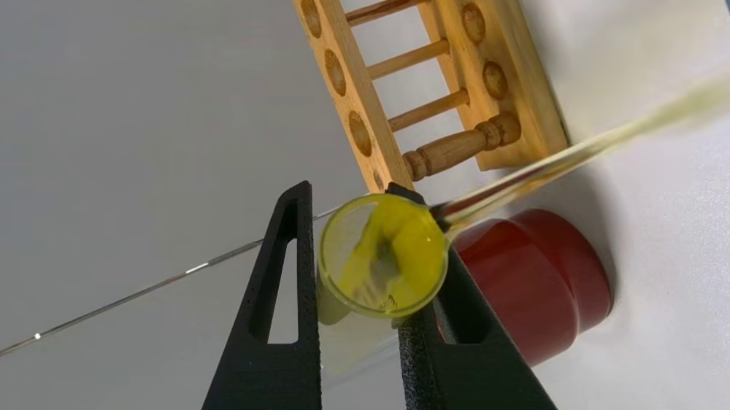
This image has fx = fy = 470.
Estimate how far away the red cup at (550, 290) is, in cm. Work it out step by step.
Actual span ≈ 6.5 cm
Edge pixels: (506, 220), (577, 333)
Apparent span = √((577 - 506)² + (333 - 220)²) = 133 px
Distance = focal length × actual span / apparent span = 470 × 6.5 / 133 = 23.0 cm
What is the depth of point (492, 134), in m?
0.224
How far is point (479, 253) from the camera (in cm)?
23.5
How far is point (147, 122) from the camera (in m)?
0.397
